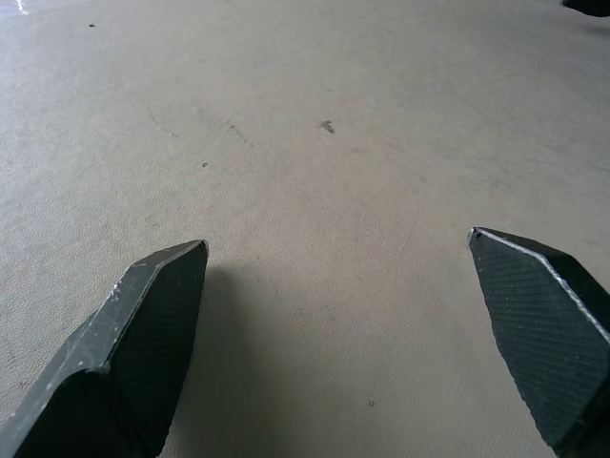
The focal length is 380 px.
pixel (335, 179) range from camera (cm) ... 13.2
true distance pixel (351, 74) to pixel (602, 161) (cm) ... 11.7
closer one (pixel (17, 219), pixel (351, 74)) ... pixel (17, 219)
farther from lens, pixel (12, 218) or pixel (602, 161) ... pixel (602, 161)
pixel (12, 218) / pixel (17, 219) distance (cm) ... 0.2
straight-line distance pixel (542, 332) to pixel (506, 86) (cm) ... 16.7
